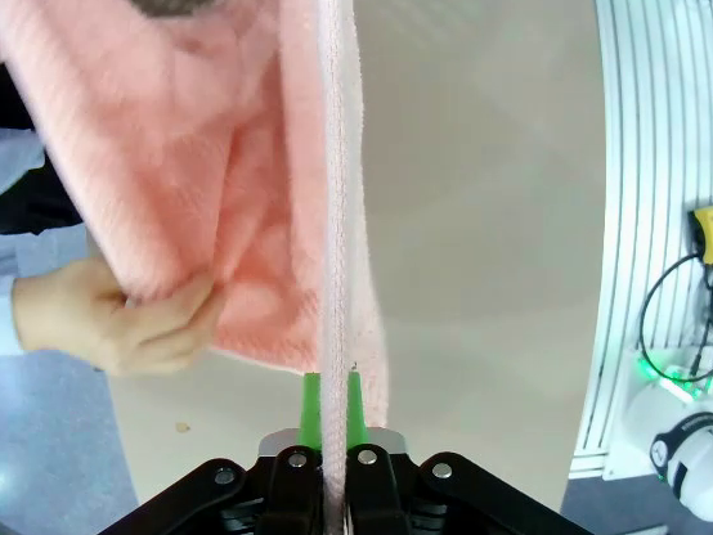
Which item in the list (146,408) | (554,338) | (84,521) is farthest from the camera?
(84,521)

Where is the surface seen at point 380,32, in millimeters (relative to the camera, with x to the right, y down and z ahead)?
(26, -239, 435)

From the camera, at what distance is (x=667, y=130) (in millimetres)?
564

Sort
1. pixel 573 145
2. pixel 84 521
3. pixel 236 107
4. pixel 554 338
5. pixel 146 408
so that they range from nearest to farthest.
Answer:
pixel 236 107, pixel 573 145, pixel 554 338, pixel 146 408, pixel 84 521

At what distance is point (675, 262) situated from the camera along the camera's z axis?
603mm

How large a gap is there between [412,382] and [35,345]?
0.379 metres

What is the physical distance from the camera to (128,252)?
0.290 meters

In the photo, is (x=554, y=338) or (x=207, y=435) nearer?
(x=554, y=338)

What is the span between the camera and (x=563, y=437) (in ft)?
1.674

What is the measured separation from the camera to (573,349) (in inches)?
19.23

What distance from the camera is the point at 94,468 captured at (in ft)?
5.245

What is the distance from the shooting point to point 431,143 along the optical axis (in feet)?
1.491

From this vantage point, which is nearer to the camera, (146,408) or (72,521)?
(146,408)

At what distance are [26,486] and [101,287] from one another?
7.297ft

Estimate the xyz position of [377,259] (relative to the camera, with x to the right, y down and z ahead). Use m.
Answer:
(0.022, -0.009, 0.480)

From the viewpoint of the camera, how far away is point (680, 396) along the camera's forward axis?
0.563 m

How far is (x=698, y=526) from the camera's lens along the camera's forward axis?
62.08 inches

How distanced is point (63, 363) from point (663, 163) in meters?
1.905

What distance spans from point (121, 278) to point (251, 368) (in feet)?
0.803

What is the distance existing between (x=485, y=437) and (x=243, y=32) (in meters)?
0.514

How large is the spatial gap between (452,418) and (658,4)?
675mm

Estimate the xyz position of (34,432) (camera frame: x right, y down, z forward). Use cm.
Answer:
(-139.6, 71.9, 159.5)

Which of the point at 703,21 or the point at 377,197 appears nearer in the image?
the point at 377,197
